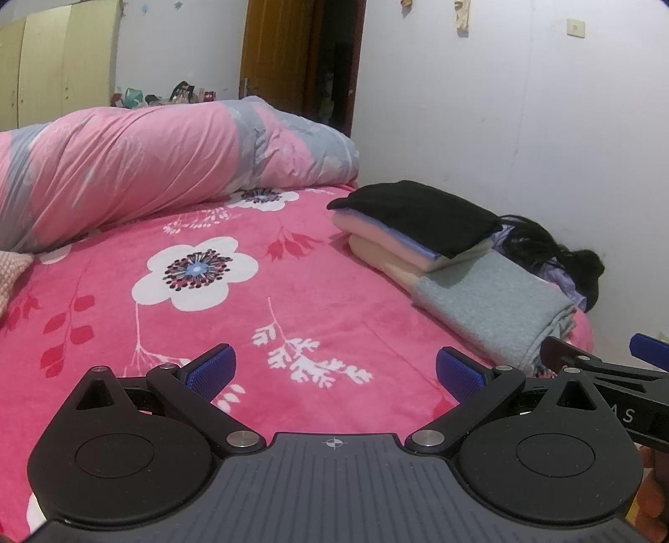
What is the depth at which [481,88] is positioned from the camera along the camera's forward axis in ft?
3.864

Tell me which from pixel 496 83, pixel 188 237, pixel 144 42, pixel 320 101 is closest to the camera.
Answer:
pixel 188 237

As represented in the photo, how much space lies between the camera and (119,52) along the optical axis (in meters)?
1.427

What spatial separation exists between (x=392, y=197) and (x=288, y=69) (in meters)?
2.247

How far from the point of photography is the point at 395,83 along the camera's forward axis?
1597 mm

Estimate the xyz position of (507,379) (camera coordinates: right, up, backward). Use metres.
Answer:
(0.054, -0.033, -0.085)

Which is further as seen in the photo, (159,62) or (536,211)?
(159,62)

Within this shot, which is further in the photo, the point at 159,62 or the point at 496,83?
the point at 159,62

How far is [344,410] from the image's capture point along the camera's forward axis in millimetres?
325

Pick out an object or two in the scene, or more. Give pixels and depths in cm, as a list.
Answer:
- bed (201, 334): 41.1 cm
- rolled pink-and-grey quilt (138, 176): 59.6 cm

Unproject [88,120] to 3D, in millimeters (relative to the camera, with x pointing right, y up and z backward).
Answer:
(-578, 362, -492)

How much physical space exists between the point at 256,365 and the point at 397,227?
32.4cm

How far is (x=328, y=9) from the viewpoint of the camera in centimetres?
198.2

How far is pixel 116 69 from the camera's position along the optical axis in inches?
57.99

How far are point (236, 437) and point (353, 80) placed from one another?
7.583 ft

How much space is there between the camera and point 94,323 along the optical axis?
15.41 inches

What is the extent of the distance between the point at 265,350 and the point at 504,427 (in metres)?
0.367

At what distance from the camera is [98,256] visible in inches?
21.47
